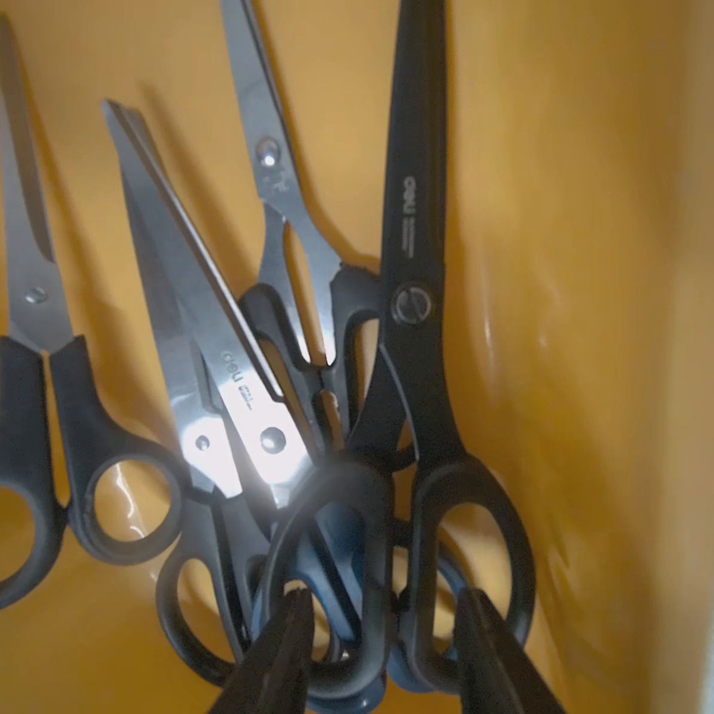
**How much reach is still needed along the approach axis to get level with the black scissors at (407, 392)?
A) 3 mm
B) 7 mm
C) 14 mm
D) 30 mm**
D

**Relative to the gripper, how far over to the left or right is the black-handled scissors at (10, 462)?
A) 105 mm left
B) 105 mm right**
A

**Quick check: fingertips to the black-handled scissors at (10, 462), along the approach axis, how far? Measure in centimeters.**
2.4 cm

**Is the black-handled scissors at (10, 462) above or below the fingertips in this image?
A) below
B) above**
B

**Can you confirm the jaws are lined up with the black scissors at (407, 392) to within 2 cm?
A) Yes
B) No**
B

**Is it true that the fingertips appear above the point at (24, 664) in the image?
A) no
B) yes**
B

